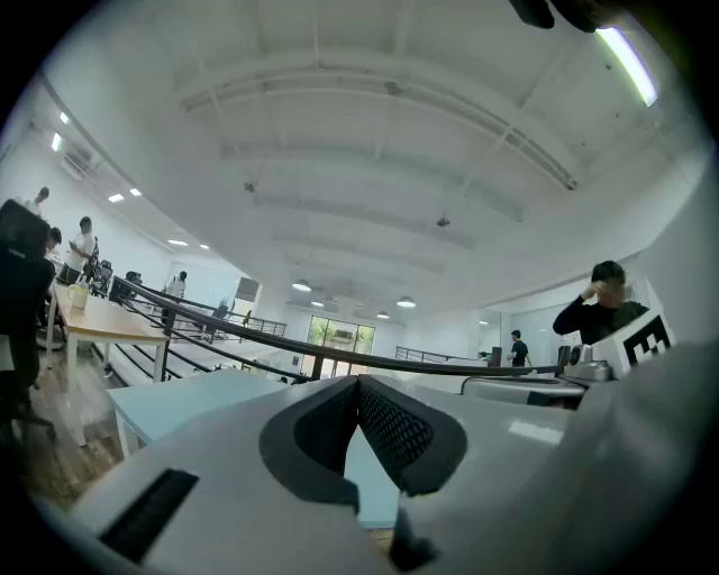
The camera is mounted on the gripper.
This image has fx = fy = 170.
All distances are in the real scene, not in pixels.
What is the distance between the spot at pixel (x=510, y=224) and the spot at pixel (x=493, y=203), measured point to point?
~0.71m
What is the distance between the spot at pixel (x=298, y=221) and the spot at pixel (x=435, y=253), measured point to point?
~3.79m
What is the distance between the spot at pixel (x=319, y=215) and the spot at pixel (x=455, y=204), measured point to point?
~3.02m
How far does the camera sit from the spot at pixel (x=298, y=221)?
~4.26m
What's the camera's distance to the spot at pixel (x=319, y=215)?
~3.91m
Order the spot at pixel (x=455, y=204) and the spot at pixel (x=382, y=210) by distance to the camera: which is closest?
the spot at pixel (x=455, y=204)
